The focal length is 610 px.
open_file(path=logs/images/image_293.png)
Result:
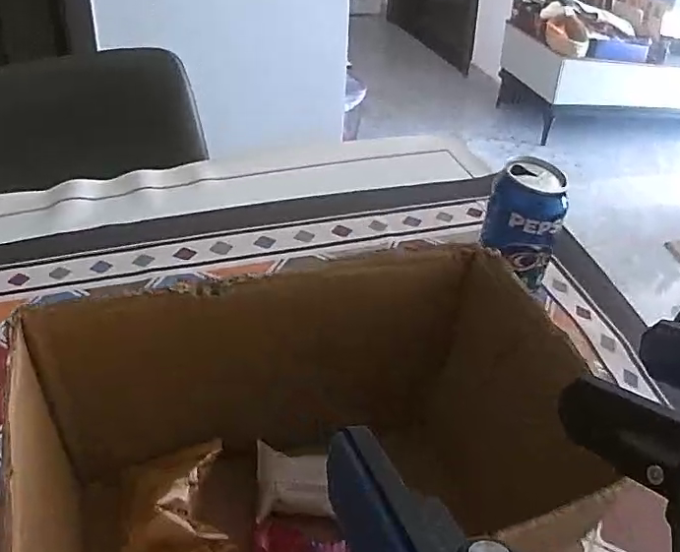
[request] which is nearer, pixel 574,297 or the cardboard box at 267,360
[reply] the cardboard box at 267,360
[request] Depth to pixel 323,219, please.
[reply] 55.5 cm
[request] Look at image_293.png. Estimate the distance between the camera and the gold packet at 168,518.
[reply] 26.1 cm
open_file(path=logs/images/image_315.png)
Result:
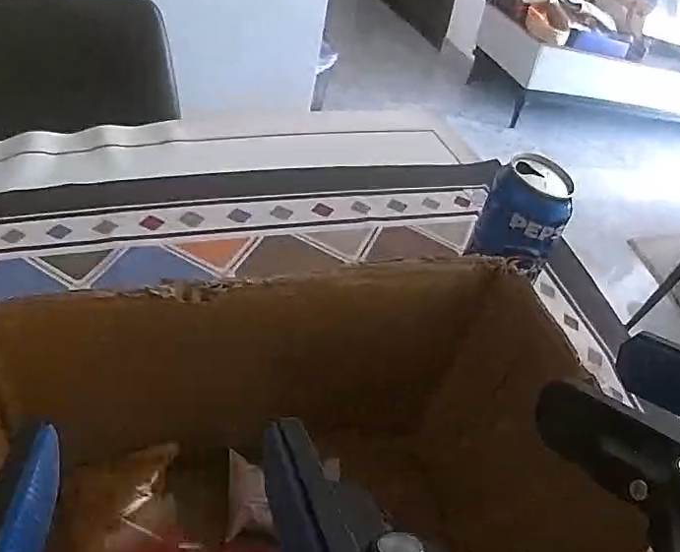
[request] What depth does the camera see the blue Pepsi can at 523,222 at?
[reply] 40.7 cm
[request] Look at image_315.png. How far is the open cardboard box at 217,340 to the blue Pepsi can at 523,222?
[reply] 25.4 cm
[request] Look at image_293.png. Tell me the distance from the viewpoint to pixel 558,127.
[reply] 245.5 cm
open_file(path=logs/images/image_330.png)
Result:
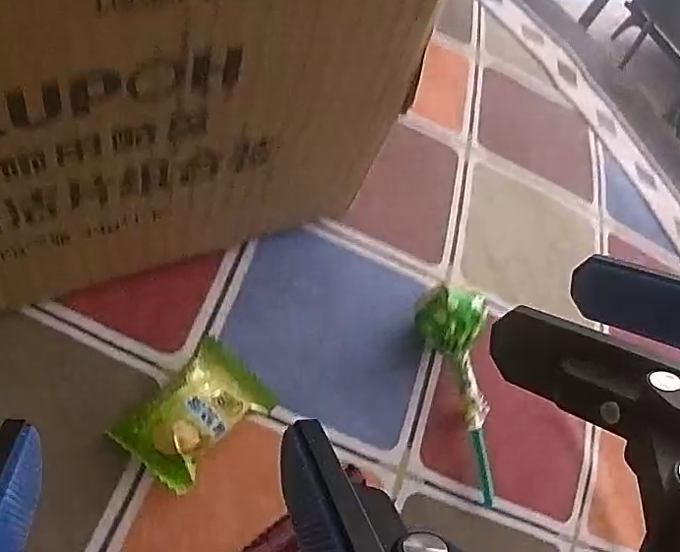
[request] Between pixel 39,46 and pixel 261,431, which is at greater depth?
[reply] pixel 261,431
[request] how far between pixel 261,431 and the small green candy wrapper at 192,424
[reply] 2.7 cm
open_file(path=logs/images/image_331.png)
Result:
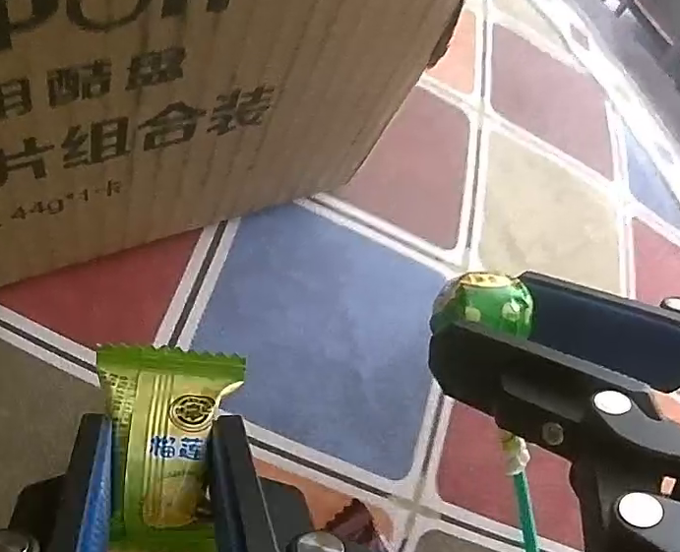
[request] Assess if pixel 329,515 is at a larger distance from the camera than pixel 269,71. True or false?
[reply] true
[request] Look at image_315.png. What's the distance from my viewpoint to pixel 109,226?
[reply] 43.3 cm
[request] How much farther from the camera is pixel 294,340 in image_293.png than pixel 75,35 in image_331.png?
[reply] 21.8 cm
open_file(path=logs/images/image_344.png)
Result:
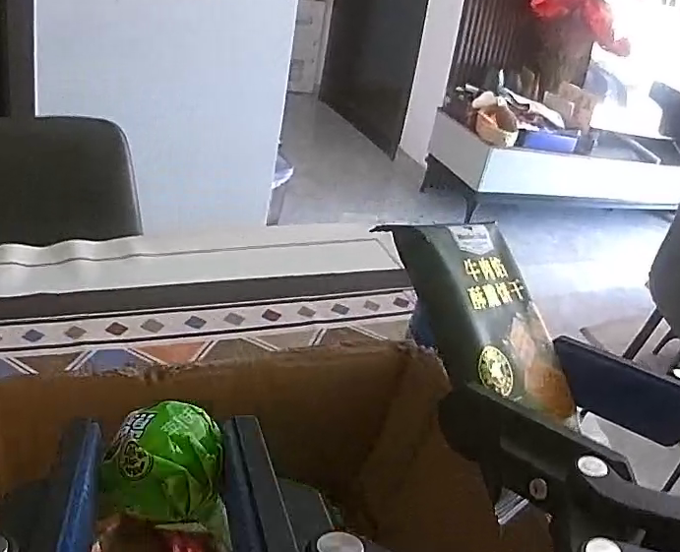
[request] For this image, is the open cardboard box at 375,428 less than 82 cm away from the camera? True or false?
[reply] true
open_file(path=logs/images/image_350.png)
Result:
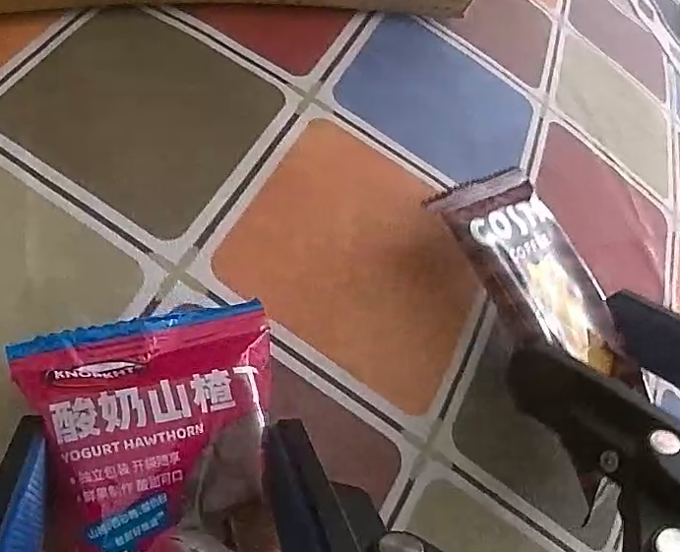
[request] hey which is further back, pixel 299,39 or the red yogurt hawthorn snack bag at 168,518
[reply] pixel 299,39
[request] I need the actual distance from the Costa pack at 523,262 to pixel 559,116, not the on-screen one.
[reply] 9.9 cm
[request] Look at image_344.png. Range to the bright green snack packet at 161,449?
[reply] 10.6 cm
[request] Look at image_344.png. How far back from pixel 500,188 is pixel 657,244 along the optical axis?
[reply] 50.1 cm
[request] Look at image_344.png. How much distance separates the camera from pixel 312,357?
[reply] 29.1 cm
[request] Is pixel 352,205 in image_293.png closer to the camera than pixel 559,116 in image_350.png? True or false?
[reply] false
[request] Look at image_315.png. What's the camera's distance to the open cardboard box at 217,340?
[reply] 23.5 cm
